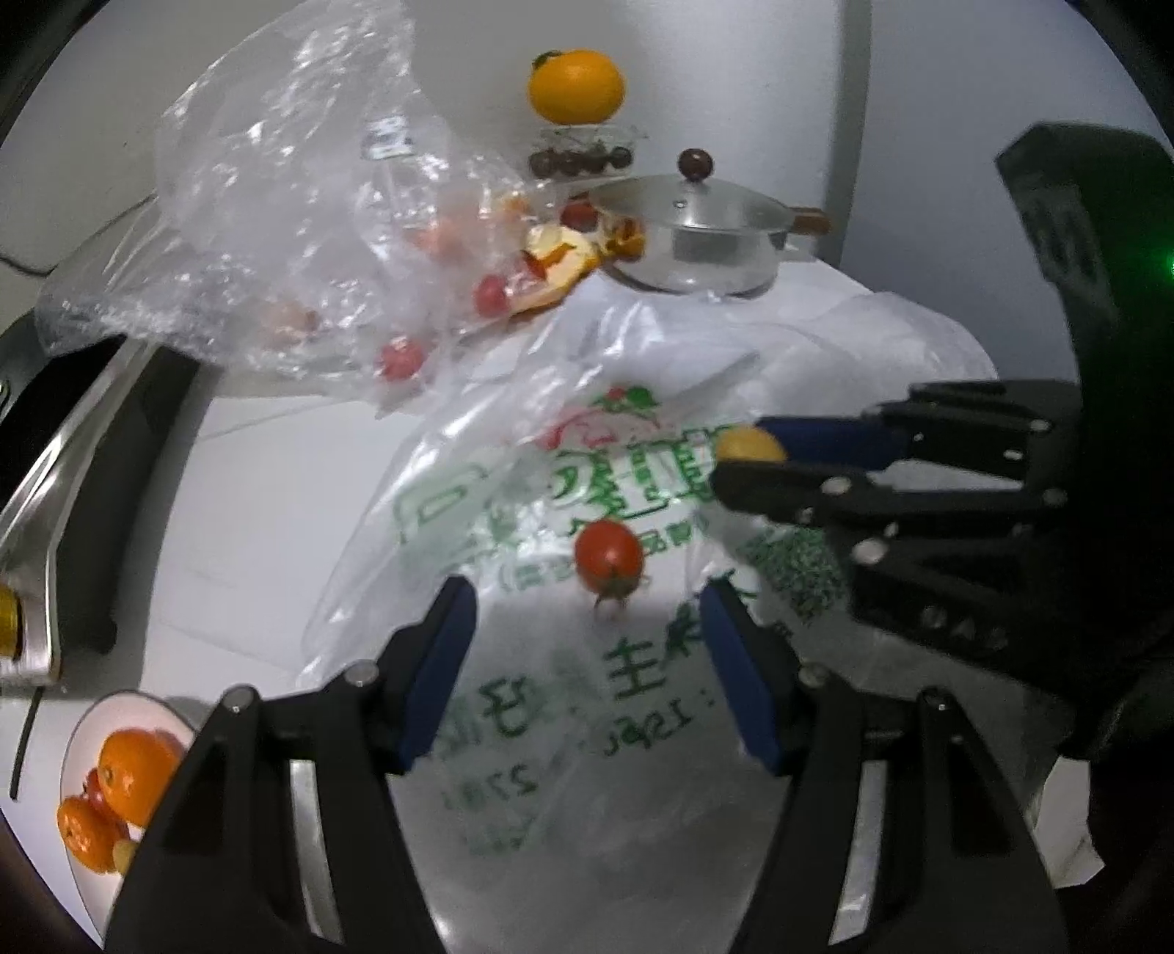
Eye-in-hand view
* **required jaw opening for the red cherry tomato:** 2.6 cm
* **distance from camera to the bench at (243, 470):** 22.1 cm
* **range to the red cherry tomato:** 15.6 cm
